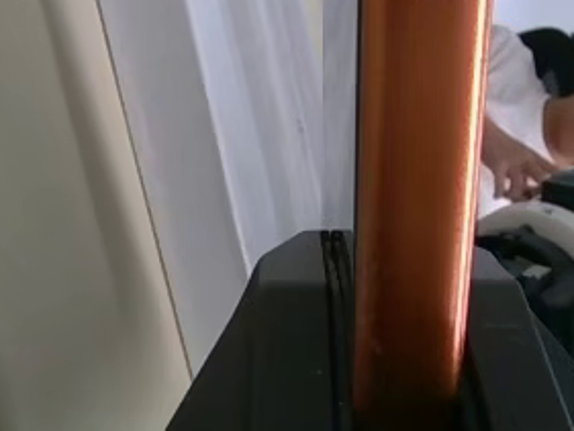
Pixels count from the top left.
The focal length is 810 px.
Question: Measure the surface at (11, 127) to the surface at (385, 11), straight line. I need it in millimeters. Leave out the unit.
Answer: 112

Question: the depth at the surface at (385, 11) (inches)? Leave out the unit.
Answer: 2.4

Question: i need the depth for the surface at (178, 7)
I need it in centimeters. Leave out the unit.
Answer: 20.1

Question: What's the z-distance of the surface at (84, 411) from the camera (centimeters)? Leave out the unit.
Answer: 16.1

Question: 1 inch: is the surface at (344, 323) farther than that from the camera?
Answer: yep

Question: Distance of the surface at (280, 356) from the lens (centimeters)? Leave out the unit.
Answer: 6.8

